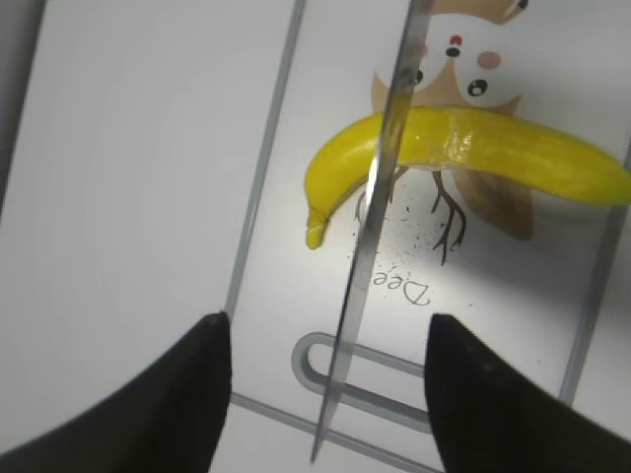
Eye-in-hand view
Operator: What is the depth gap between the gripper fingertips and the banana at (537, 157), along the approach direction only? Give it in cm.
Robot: That'd be 15.0 centimetres.
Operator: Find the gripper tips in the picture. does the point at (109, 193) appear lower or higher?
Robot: In the picture, the point at (109, 193) appears higher than the gripper tips.
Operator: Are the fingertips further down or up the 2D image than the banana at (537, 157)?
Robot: The fingertips are further down in the 2D image.
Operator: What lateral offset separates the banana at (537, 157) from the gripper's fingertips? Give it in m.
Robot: From here, 0.112 metres to the right.
